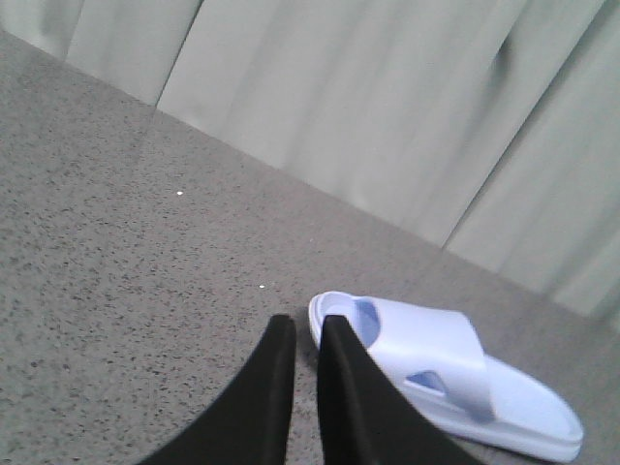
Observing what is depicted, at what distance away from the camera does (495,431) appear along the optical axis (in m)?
0.34

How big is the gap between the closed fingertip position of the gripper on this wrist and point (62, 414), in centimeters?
17.1

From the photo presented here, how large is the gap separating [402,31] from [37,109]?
412mm

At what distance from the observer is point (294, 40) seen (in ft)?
1.92

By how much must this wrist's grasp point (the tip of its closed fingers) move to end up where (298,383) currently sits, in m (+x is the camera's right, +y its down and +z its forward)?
(-0.007, 0.080, 0.201)

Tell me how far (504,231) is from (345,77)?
0.32 metres

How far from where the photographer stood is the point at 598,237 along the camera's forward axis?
0.69m

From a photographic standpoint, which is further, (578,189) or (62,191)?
(578,189)

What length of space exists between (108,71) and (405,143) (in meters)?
0.39

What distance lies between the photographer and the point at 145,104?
0.61m

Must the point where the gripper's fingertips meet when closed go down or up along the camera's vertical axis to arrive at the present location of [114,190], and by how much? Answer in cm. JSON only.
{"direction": "up", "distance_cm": 5.3}

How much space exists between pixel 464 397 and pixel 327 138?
39.4cm

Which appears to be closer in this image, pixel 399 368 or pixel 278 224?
pixel 399 368

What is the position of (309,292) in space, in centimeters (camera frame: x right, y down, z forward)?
(-0.1, 6.9, 42.0)

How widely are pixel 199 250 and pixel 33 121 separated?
203 millimetres

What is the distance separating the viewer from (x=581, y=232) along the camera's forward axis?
2.268 feet

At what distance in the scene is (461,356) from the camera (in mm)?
335

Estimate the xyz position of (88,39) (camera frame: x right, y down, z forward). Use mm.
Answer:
(-274, -215, 596)

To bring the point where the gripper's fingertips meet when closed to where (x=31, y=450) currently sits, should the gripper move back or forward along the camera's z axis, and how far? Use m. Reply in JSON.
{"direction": "forward", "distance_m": 0.090}

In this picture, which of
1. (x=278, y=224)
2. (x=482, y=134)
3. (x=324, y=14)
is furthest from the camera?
(x=482, y=134)

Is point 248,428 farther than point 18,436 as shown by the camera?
No

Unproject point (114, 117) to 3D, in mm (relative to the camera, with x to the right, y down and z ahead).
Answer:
(-217, -106, 532)

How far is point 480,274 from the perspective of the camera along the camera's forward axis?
2.212 ft

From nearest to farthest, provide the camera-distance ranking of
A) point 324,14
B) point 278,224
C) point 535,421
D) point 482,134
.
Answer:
point 535,421 → point 278,224 → point 324,14 → point 482,134

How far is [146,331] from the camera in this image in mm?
293

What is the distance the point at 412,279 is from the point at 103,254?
340 mm

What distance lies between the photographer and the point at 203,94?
613 millimetres
